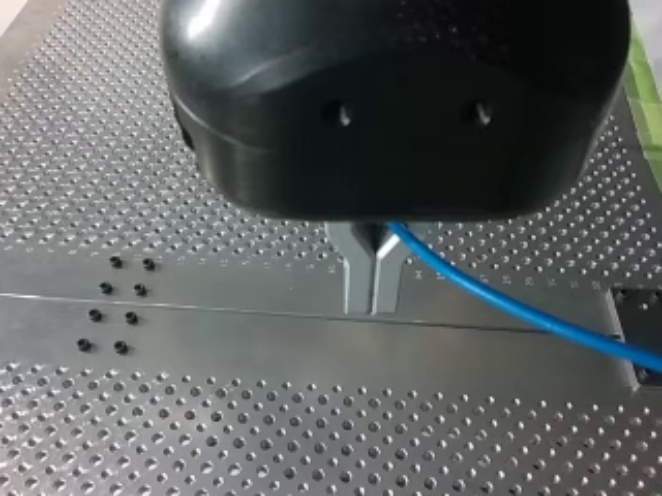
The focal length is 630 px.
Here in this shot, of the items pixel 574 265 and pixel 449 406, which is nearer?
pixel 449 406

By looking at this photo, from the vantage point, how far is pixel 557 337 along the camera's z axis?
53.2 cm

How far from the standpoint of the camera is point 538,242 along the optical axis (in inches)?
23.85

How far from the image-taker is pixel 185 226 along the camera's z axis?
60.8 centimetres

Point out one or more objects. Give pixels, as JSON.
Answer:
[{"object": "cable", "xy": [555, 325]}]

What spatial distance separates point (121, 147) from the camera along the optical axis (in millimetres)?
684

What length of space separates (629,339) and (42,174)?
58.3 centimetres

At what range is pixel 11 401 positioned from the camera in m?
0.480

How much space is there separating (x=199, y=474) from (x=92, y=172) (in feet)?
1.167

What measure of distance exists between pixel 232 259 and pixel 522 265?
26.9cm

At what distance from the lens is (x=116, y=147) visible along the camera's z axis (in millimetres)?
684

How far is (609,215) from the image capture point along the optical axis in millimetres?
633

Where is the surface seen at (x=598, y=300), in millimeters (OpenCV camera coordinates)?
(238, 47, 561)

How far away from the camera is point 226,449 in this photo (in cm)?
45.6

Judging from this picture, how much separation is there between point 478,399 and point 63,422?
0.317 m

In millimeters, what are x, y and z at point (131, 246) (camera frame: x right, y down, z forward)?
(-187, -1, 587)

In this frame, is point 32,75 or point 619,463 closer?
point 619,463

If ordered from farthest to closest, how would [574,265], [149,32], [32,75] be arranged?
[149,32]
[32,75]
[574,265]
